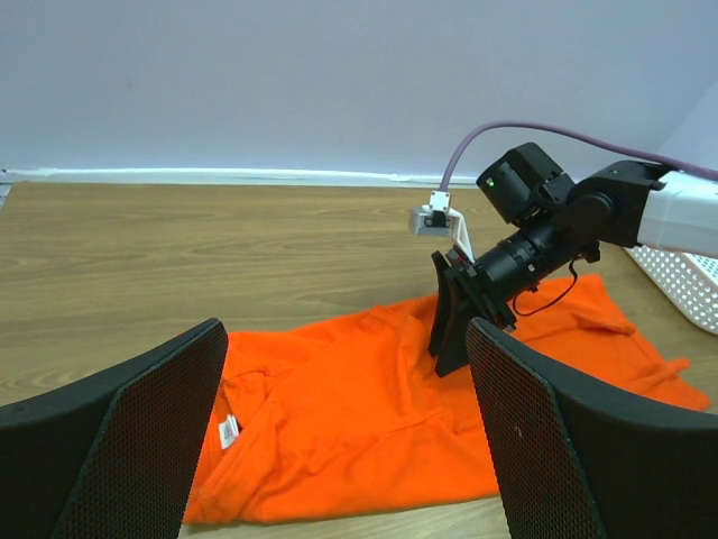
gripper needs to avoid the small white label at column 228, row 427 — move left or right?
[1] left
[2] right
[2] right
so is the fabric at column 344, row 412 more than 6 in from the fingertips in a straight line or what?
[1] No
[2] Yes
[2] Yes
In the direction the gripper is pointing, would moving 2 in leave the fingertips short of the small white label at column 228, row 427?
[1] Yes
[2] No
[1] Yes
